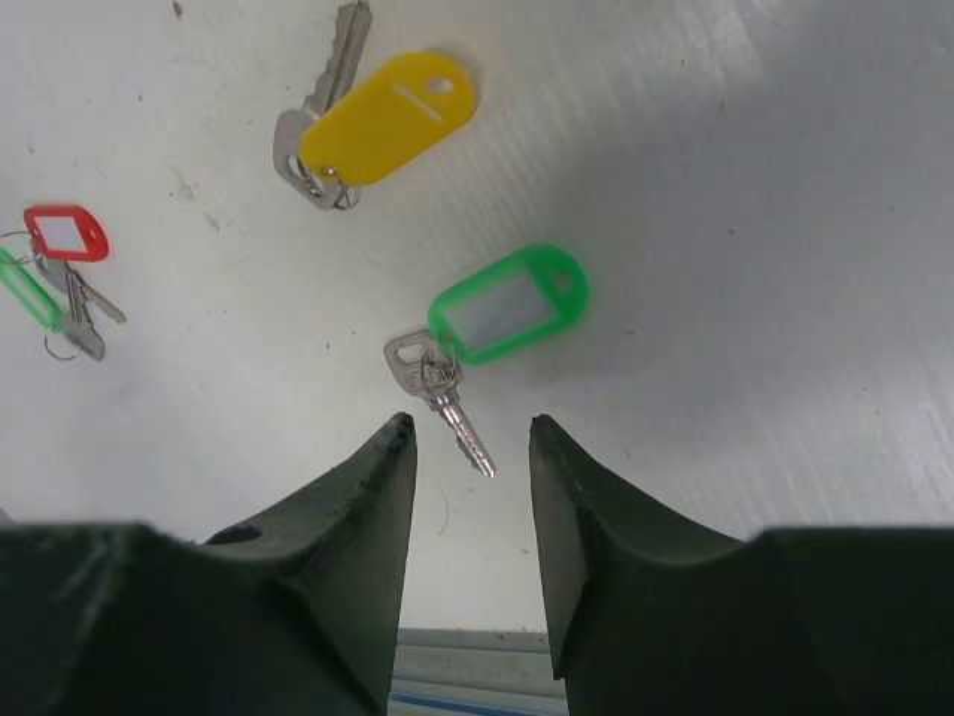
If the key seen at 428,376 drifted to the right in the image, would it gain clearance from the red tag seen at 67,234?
yes
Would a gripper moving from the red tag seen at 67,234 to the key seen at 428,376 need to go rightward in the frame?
yes
